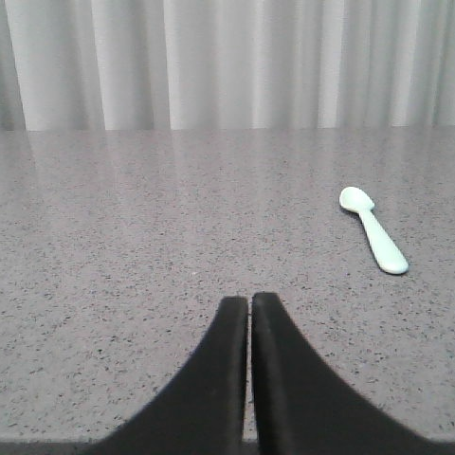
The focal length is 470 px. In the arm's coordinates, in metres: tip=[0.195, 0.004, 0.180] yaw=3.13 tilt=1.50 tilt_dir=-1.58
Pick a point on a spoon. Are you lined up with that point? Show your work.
Spoon: at (354, 199)
Where the gripper would land if lowered straight down: below the image
Error right in the image: about 0.116 m
Error up in the image: about 0.334 m
Image right, in the arm's axes = (cos(yaw), sin(yaw)) = (cos(3.13), sin(3.13)) = (-1.000, 0.012)
Image up, in the arm's axes = (-sin(yaw), cos(yaw)) = (-0.012, -1.000)
Move = error right * image right + error up * image up = 0.116 * (-1.000, 0.012) + 0.334 * (-0.012, -1.000) = (-0.120, -0.333) m
New position = tip + move = (0.195, 0.004) + (-0.120, -0.333) = (0.075, -0.329) m
Length of the move = sqrt((-0.120)^2 + (-0.333)^2) = 0.354 m
Lined up (within 0.02 m)? 0.354 >= 0.02, so no
